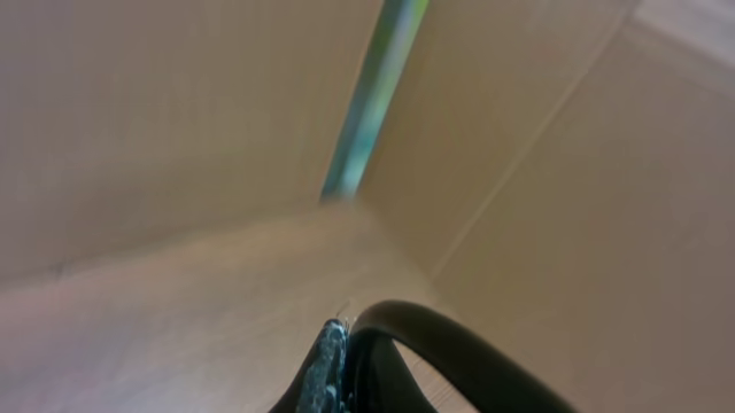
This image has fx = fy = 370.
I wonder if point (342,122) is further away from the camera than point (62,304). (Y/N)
Y

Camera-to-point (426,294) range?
Around 0.574 metres

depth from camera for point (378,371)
Around 0.067 metres

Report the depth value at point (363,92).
Around 0.544 metres

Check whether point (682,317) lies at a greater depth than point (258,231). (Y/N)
N

